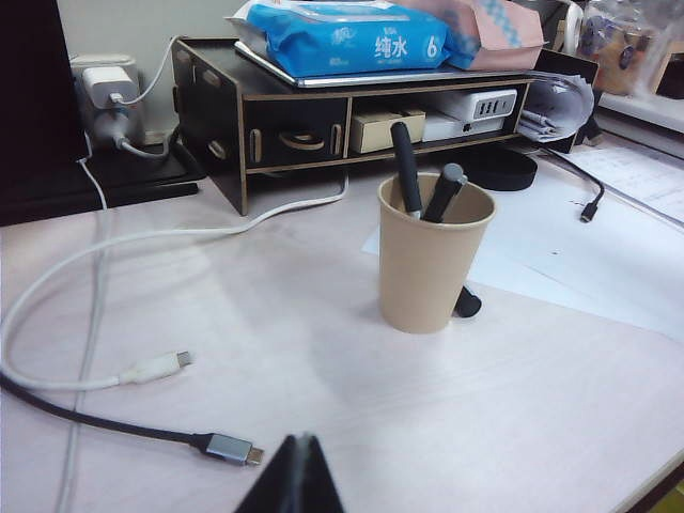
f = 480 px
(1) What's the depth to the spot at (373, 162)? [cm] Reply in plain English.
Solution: About 59.1 cm from the camera.
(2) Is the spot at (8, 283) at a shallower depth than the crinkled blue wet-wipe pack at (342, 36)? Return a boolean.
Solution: True
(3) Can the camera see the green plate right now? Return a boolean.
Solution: False
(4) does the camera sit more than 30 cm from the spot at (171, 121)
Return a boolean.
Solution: True
